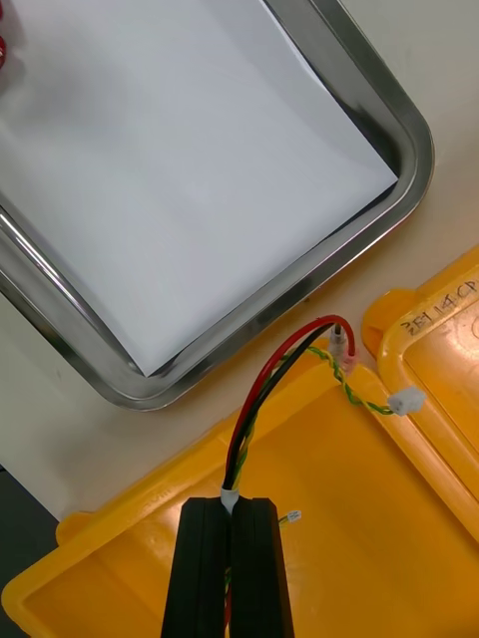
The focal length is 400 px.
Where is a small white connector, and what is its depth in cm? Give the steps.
Location: (399, 400)
Endpoints: (390, 406), (425, 395)
Apparent size = sqrt((425 - 390)^2 + (406 - 395)^2) = 37 px
Physical size ≈ 2.0 cm
Distance = focal length * physical size / apparent size = 400 * 2.0 / 37 = 21.6 cm
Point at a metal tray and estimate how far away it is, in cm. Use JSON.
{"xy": [326, 36], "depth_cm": 20.8}
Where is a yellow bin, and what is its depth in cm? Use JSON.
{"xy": [379, 528], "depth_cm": 31.0}
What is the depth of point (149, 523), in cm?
32.7
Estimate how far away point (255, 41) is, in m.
0.230
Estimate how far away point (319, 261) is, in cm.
23.6
